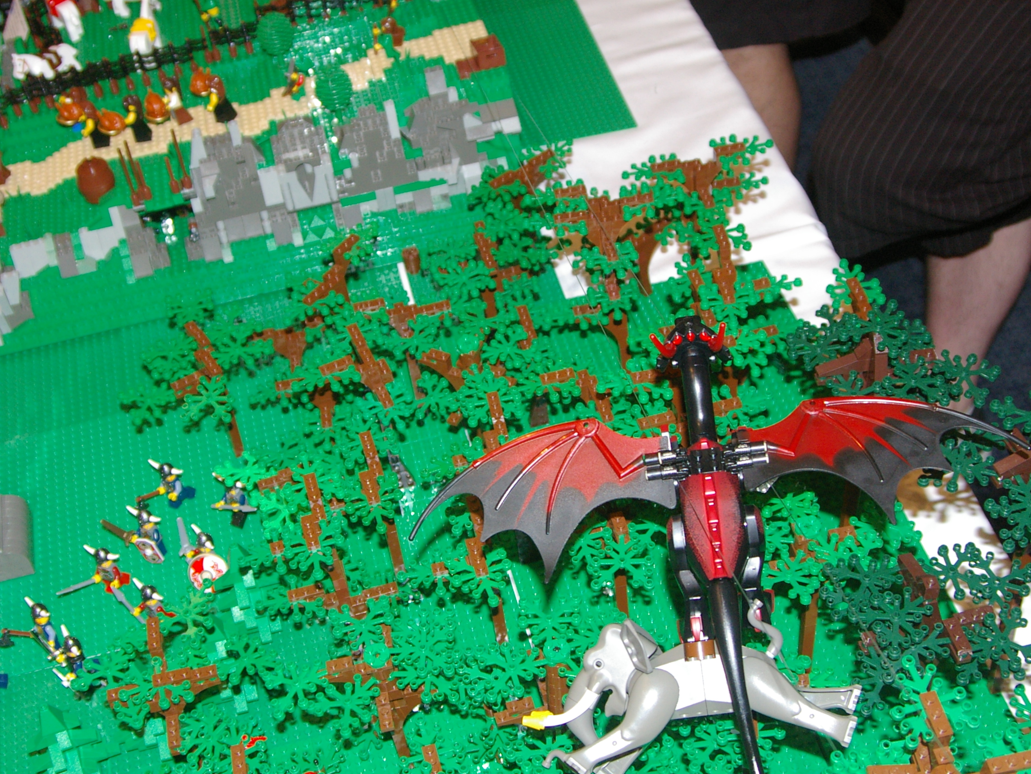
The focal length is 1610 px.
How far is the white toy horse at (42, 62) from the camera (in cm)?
173.5
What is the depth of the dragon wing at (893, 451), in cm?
85.8
